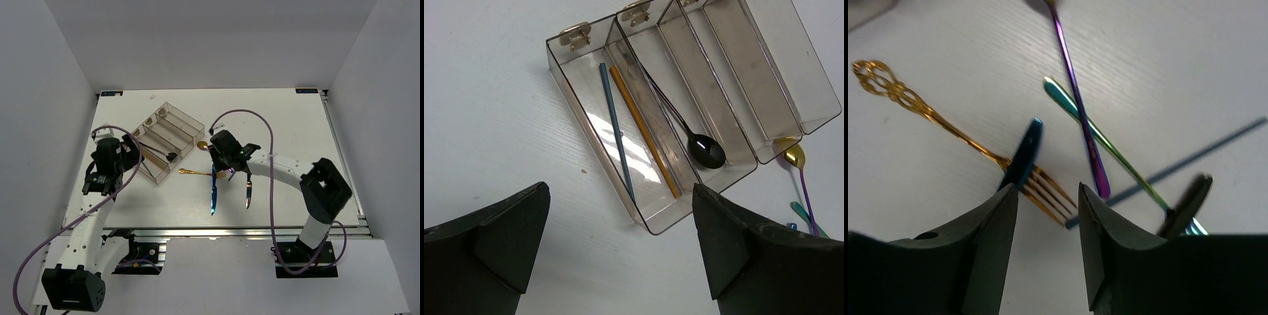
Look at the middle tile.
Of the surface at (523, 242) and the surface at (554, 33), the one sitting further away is the surface at (554, 33).
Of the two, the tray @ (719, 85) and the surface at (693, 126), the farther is the surface at (693, 126).
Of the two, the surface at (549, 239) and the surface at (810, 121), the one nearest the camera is the surface at (549, 239).
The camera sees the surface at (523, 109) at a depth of 30.1 centimetres.
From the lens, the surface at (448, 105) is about 28.2 centimetres away.
